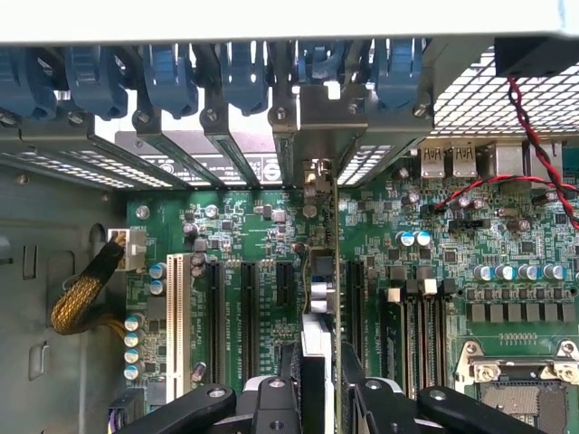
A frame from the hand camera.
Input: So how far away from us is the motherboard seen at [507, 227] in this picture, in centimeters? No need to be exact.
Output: about 21 centimeters
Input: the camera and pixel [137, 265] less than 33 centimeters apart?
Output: yes
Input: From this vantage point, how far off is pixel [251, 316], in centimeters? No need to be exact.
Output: about 21 centimeters
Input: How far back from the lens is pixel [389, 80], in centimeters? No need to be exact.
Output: about 9 centimeters
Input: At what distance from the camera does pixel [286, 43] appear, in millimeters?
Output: about 95 millimeters
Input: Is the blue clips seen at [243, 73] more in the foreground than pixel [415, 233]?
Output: yes
